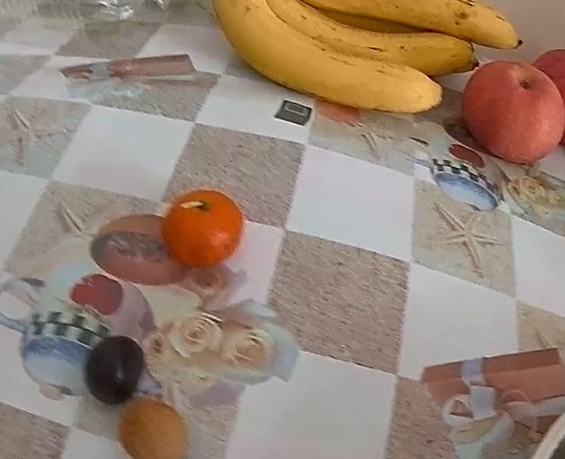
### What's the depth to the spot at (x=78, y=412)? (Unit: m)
0.175 meters

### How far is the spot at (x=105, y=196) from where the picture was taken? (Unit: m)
0.240 meters

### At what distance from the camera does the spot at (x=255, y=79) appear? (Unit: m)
0.314 meters

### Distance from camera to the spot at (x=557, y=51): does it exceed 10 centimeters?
Yes

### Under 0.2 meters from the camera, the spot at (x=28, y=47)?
No

